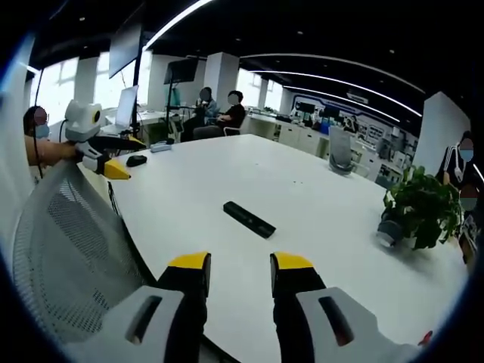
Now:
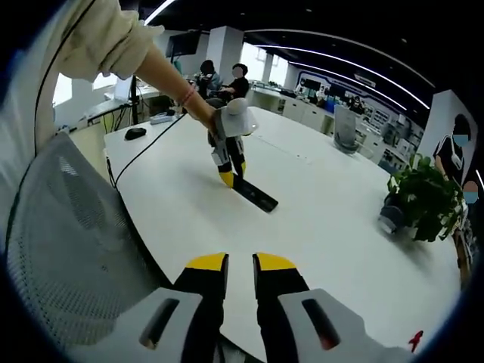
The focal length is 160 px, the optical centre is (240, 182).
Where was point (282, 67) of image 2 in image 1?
[277, 92]
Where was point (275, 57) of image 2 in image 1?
[270, 82]
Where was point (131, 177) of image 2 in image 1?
[133, 202]
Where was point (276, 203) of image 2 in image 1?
[274, 229]
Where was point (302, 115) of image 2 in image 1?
[297, 139]
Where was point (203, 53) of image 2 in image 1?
[201, 80]
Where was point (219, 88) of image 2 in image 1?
[216, 115]
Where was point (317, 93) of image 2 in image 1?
[311, 116]
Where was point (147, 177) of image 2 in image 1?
[149, 204]
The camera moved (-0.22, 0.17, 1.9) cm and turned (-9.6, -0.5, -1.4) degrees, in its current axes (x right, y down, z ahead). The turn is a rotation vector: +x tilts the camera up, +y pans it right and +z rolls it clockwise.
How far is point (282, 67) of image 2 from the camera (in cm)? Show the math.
In image 1: (277, 92)
Lens distortion: too large to triangulate
Estimated depth ≈ 451.2 cm
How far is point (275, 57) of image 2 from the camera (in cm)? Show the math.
In image 1: (270, 82)
Lens distortion: too large to triangulate
Estimated depth ≈ 427.6 cm
